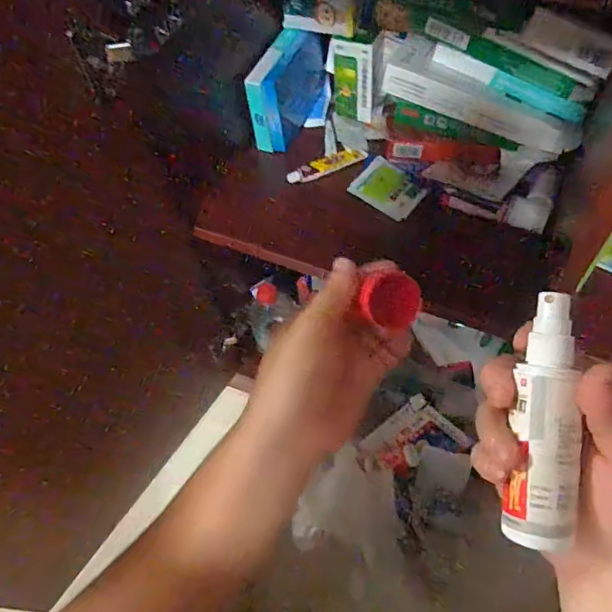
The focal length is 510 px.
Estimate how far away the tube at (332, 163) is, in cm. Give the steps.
Endpoints: (287, 182), (365, 151)
Physical size ≈ 10.4 cm
Size in pixels = sqrt((365 - 287)^2 + (182 - 151)^2) = 84 px
Distance = focal length * physical size / size in pixels = 510 * 10.4 / 84 = 63.1 cm
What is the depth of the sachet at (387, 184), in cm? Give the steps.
Endpoints: (361, 172), (416, 207)
Physical size ≈ 8.0 cm
Size in pixels = sqrt((416 - 361)^2 + (207 - 172)^2) = 65 px
Distance = focal length * physical size / size in pixels = 510 * 8.0 / 65 = 62.8 cm
